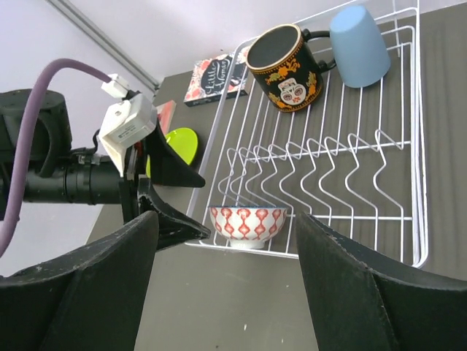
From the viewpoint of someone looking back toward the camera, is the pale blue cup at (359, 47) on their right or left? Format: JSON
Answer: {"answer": "left"}
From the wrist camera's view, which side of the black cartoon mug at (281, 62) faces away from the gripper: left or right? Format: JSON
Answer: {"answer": "right"}
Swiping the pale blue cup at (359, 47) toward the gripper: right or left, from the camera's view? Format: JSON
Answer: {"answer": "left"}
